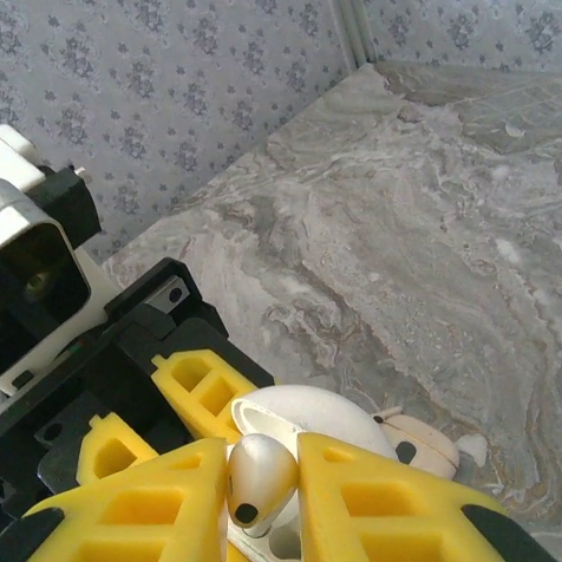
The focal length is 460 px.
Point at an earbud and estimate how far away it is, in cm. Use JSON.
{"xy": [262, 466], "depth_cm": 8.3}
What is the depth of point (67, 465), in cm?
12.9
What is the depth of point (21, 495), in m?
0.148
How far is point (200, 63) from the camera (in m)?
0.678
